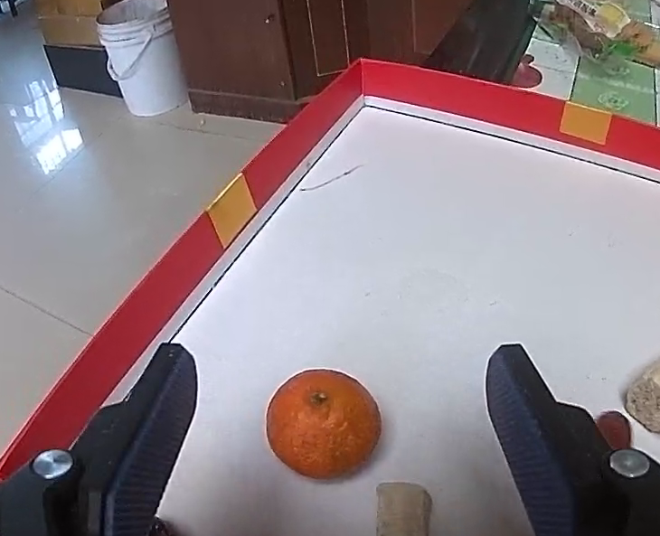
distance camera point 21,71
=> Roughly 232.6 cm
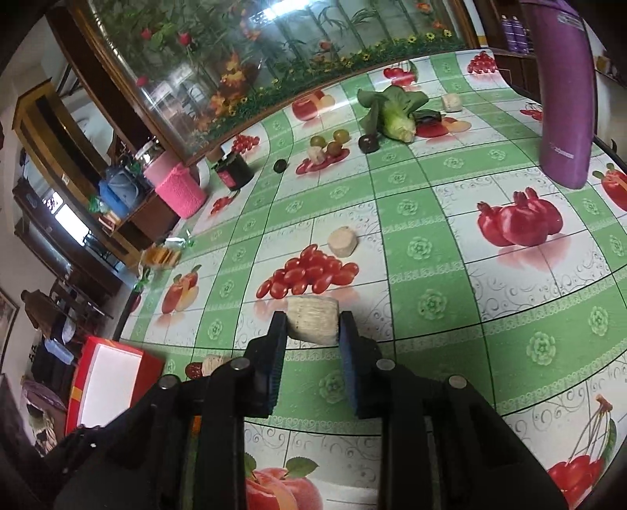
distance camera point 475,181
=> Roughly 18.4 cm
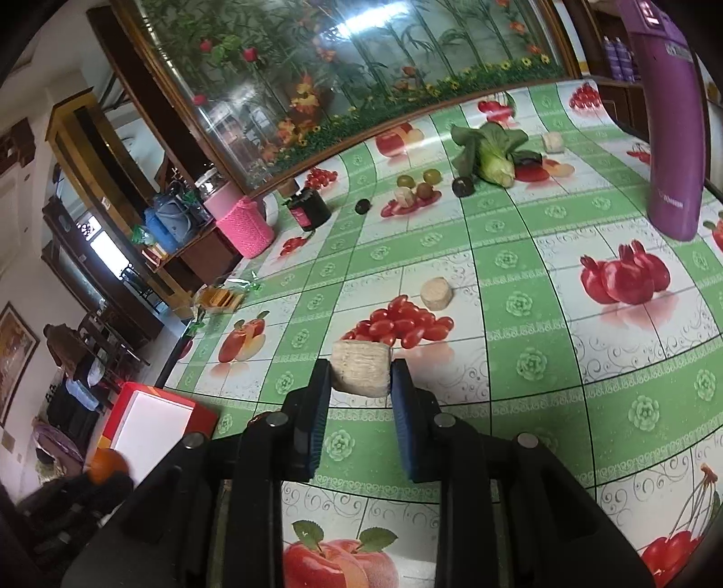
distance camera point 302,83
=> Roughly 95.0 cm
